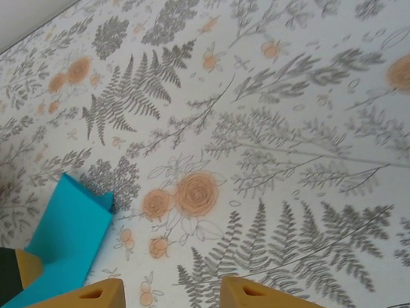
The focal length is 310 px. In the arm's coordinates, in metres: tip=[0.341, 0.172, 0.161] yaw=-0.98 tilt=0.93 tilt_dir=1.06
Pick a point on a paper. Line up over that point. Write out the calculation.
Paper: pixel (73, 221)
Spot straight below the gripper: (283, 290)
Error right in the image ≈ -0.194 m
Error up in the image ≈ 0.068 m
Image right, in the arm's axes = (cos(yaw), sin(yaw)) = (cos(-0.98), sin(-0.98)) = (0.557, -0.830)
Image up, in the arm's axes = (-sin(yaw), cos(yaw)) = (0.830, 0.557)
Move = error right × image right + error up × image up = -0.194 × (0.557, -0.830) + 0.068 × (0.830, 0.557) = (-0.052, 0.199) m
New position = tip + move = (0.341, 0.172) + (-0.052, 0.199) = (0.289, 0.371) m
Length of the move = √((-0.052)² + 0.199²) = 0.206 m
Lined up already (within 0.02 m)? 0.206 ≥ 0.02, so no
